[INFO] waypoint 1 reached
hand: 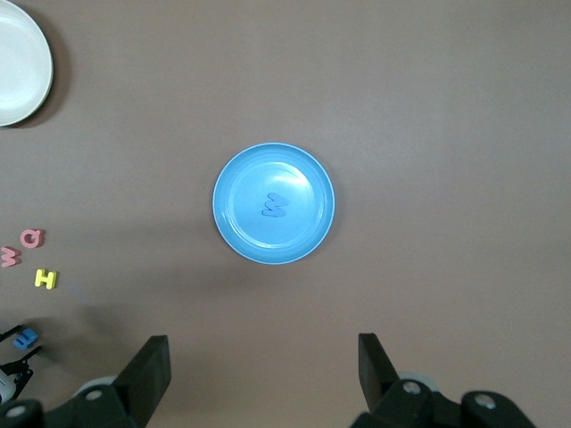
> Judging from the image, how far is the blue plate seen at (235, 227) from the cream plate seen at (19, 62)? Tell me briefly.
I'd say 44.2 cm.
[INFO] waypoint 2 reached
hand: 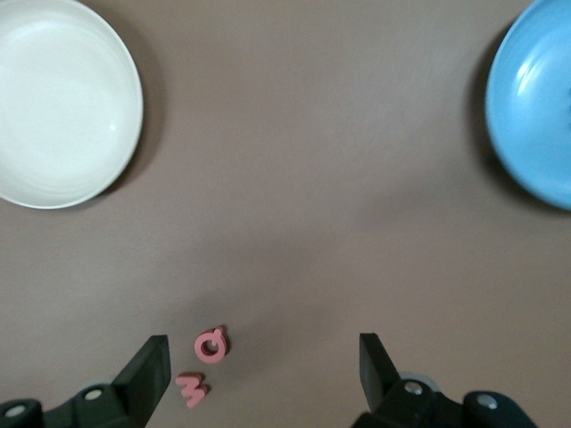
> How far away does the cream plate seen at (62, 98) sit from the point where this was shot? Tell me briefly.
I'd say 34.2 cm.
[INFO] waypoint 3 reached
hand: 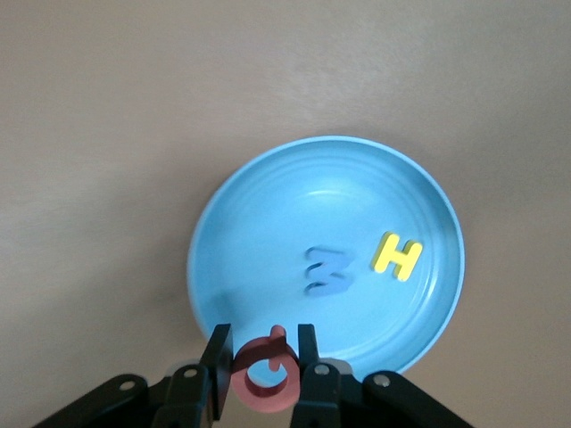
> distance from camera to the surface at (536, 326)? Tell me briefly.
Somewhere near 29.0 cm.
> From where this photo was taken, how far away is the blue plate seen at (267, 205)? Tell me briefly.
25.0 cm from the camera.
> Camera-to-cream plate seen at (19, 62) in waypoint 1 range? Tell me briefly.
Maybe 55.8 cm.
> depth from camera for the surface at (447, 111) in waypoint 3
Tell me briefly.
I'd estimate 25.0 cm.
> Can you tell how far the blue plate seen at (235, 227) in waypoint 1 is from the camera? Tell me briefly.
About 57.6 cm.
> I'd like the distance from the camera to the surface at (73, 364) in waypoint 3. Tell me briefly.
I'd estimate 28.0 cm.
